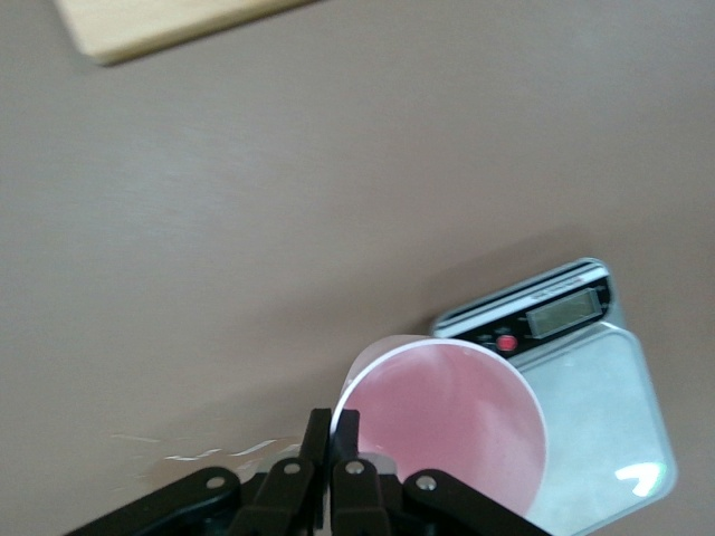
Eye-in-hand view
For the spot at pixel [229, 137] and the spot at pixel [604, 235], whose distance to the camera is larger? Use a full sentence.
Out of the spot at pixel [229, 137] and the spot at pixel [604, 235], the one further from the camera is the spot at pixel [604, 235].
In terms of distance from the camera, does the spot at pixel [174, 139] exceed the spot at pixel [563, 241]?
No
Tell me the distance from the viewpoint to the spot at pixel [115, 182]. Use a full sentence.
The distance from the camera to the spot at pixel [115, 182] is 287 mm.
